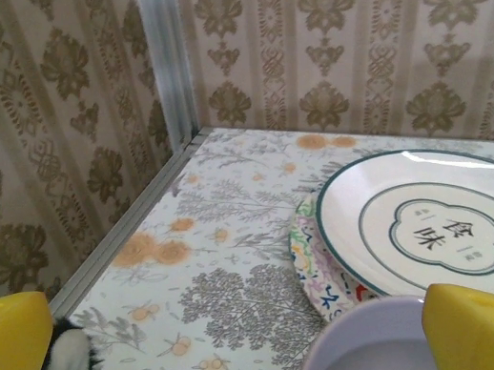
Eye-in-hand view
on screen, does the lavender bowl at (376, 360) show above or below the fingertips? Below.
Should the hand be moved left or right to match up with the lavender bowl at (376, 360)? Right.
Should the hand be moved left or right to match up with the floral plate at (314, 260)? Right.
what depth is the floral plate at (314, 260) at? 29.7 cm.
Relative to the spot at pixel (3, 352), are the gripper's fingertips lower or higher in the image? Higher.
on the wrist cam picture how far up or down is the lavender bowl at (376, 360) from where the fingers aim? 8.6 cm down.
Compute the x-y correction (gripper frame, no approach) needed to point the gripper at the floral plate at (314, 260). 6.8 cm right, 12.3 cm down.
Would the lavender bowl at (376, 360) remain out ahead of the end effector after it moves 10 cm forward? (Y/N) N.
